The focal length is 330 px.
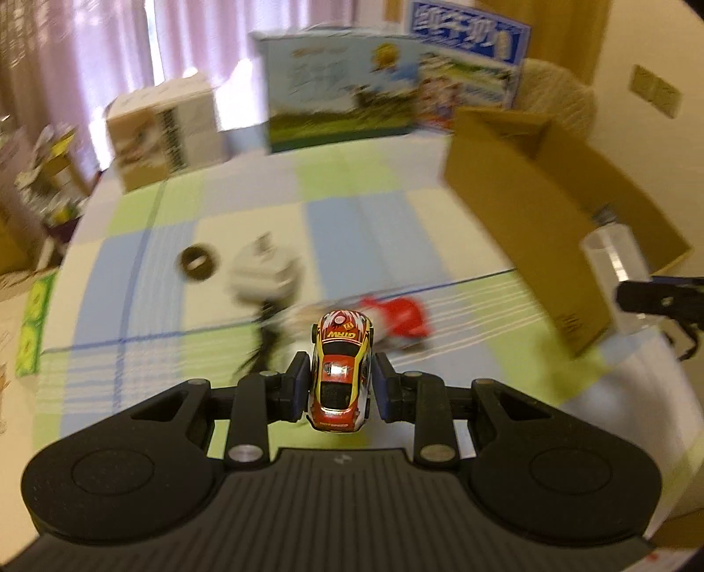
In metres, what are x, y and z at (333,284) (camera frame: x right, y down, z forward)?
(-0.010, 0.004, 0.349)

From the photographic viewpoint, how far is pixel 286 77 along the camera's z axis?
0.420 meters

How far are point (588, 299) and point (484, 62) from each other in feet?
1.563

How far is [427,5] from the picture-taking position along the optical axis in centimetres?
42.3

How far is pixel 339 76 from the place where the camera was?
1.478ft

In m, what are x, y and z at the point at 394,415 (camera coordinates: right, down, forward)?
(0.017, 0.044, 0.101)

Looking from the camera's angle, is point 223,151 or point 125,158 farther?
point 223,151

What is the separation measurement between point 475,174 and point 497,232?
0.279ft

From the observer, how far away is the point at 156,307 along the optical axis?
0.314 metres

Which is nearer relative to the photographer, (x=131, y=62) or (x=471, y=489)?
(x=471, y=489)

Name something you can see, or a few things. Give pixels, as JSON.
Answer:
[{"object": "black cable", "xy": [264, 335]}, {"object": "dark ring", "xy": [197, 264]}]

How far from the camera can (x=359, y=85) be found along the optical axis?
0.475 m

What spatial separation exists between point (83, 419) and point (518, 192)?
52.2 cm

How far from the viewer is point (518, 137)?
0.452m

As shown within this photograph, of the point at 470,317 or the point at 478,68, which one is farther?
the point at 478,68

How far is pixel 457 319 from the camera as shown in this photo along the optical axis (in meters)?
0.326

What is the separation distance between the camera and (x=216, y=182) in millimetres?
460

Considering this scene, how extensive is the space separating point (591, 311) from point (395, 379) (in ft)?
0.902
